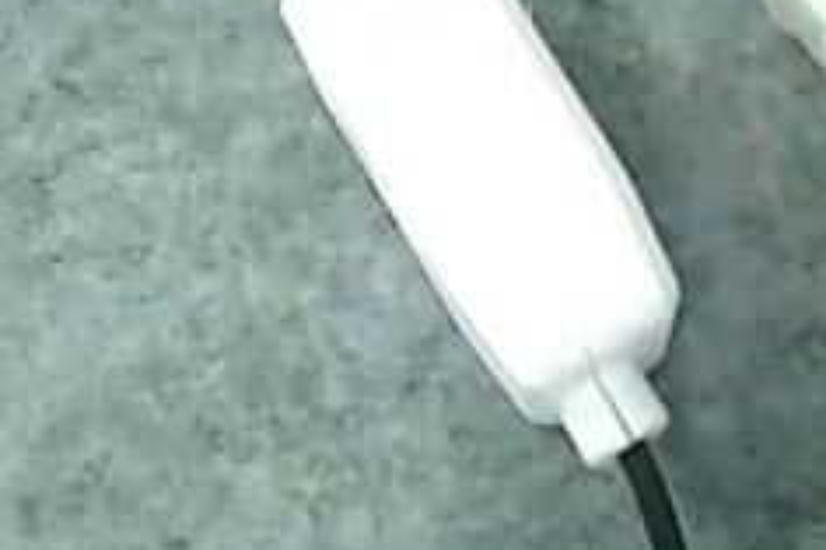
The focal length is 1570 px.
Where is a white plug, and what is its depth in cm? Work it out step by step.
Pixel: (470, 131)
Edge pixels: (409, 244), (595, 132)
Size in the image = sqrt((595 - 409)^2 + (244 - 132)^2) = 217 px
Actual size ≈ 2.1 cm
Distance = focal length * actual size / size in the image = 1570 * 2.1 / 217 = 15.2 cm
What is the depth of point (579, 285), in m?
0.152
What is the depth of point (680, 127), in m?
0.183
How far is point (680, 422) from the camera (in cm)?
17.5
